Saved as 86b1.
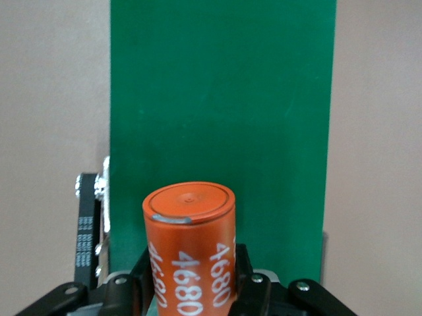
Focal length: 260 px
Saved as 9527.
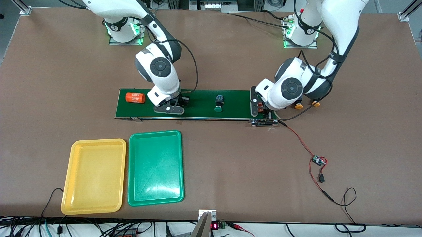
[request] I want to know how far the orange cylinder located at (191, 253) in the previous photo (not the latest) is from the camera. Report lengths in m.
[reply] Maybe 0.110 m.
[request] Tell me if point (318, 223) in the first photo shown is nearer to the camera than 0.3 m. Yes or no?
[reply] Yes
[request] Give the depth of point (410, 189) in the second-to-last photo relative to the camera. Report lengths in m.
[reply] About 0.288 m.
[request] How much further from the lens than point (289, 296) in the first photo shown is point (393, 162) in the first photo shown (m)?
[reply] 0.174 m farther.
